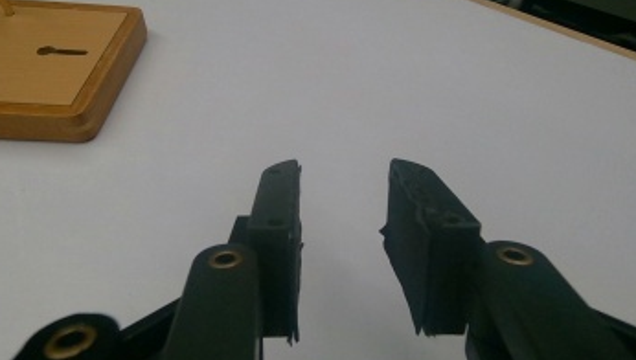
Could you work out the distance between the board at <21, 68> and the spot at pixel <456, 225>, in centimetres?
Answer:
26.1 cm
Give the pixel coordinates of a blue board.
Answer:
not in this picture
